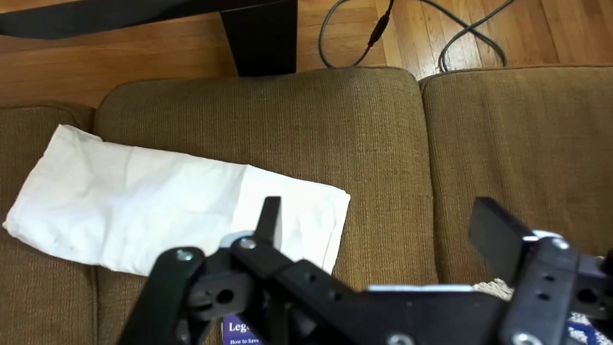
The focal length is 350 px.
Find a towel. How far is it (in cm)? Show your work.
Position in the image: (157, 201)
Edge pixels: (24, 183), (338, 252)
Span in the image = √((338 − 24)² + (252 − 183)²) = 321 px
True span ≈ 45.9 cm
Distance = focal length × true span / span in the image = 350 × 45.9 / 321 = 50.0 cm
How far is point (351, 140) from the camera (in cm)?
55.1
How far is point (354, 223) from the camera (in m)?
0.533
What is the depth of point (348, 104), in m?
0.563
